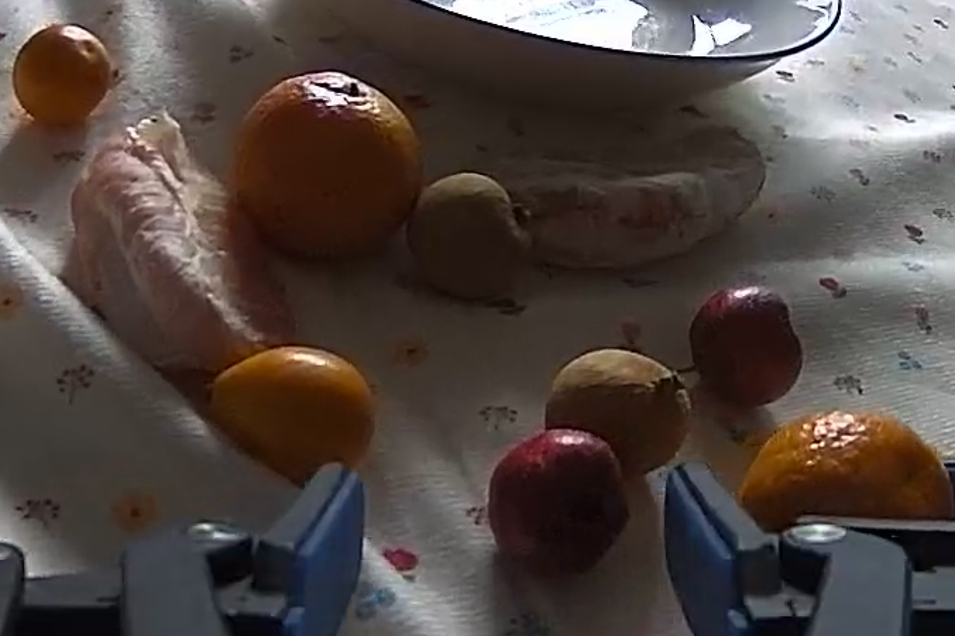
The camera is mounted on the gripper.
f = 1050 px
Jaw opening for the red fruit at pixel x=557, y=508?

2.3cm.

